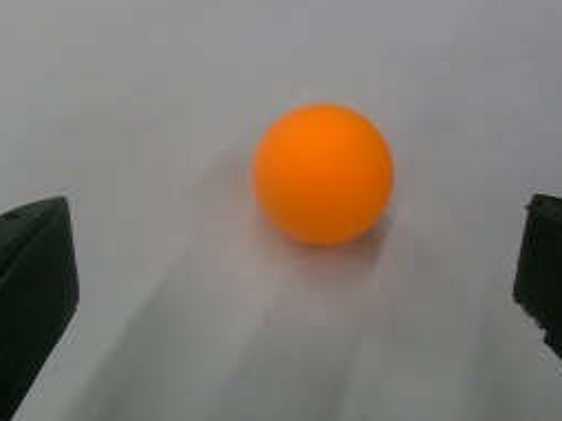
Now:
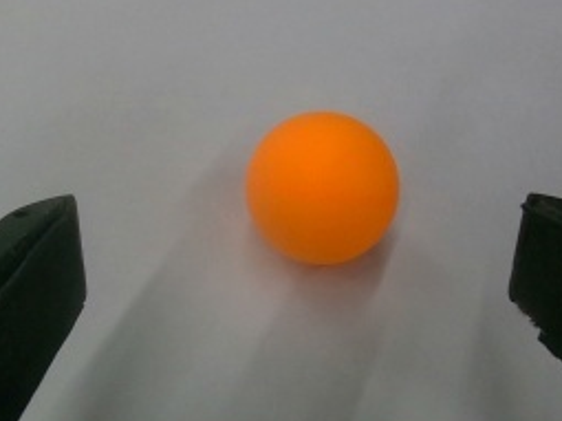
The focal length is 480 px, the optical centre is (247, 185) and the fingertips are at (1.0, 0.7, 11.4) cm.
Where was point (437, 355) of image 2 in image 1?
[433, 334]
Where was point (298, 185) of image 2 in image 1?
[301, 171]
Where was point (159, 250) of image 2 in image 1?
[168, 241]
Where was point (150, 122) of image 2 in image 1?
[157, 122]
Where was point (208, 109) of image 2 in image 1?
[213, 107]
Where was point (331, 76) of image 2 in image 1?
[331, 76]
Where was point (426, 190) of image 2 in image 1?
[421, 180]
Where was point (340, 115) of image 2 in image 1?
[340, 108]
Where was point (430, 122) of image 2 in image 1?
[425, 118]
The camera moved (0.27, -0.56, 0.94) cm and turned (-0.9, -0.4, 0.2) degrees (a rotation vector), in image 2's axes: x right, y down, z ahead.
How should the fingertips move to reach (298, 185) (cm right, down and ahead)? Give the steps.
Same point in image 1: (301, 171)
Lens distortion: small
Corrected for the turn = (301, 171) rotated by (0.9, 0.4, -0.2) degrees = (304, 163)
Disparity in y = 163 - 185 = -22 px
Pixels from centre = 163 - 185 = -22 px
Depth = (focal length * move down - pixels from centre * move ahead) / disparity = (480 * (-0.56) - (-22) * 0.94) / (-22) = (-268.8 - (-20.68)) / (-22) = -248.12 / (-22) = 11.3 cm
Right of the camera = (x - centre x) * depth / focal length = (298 - 247) * 11.3 / 480 = 1.2 cm
Down from the camera = (y - centre y) * depth / focal length = (185 - 185) * 11.3 / 480 = 0.0 cm
From the fingertips = (right, down, depth) - fingertips = (1.2, 0.0, 11.3) - (1.0, 0.7, 11.4) = (0.2, -0.7, -0.1) cm
Between the fingers? yes
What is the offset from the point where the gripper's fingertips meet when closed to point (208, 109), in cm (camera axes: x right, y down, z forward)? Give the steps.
Same point in image 1: (213, 107)
Lens distortion: small, but the point shifts too little to triangulate reliably
Depth: about 17.3 cm
Right of the camera = (x - centre x) * depth / focal length = (208 - 247) * 17.3 / 480 = -1.4 cm
Down from the camera = (y - centre y) * depth / focal length = (109 - 185) * 17.3 / 480 = -2.7 cm
From the fingertips = (right, down, depth) - fingertips = (-1.4, -2.7, 17.3) - (1.0, 0.7, 11.4) = (-2.4, -3.4, 5.9) cm
Between the fingers? no
